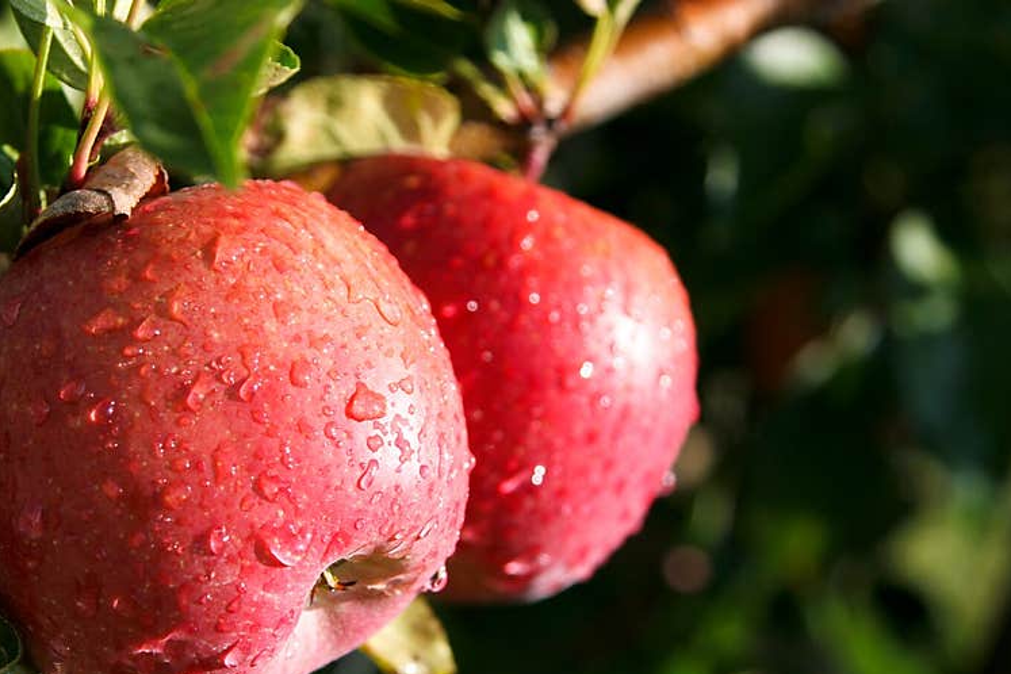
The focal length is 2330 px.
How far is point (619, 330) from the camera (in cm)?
38.7
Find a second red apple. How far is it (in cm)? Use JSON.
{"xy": [539, 363], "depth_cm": 37.9}
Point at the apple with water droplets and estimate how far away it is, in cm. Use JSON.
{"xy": [202, 450], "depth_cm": 31.9}
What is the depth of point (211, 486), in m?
0.320
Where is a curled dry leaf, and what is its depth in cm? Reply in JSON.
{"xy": [100, 195], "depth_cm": 33.1}
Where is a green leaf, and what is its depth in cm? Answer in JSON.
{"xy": [362, 119], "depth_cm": 42.1}
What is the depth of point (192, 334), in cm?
32.2
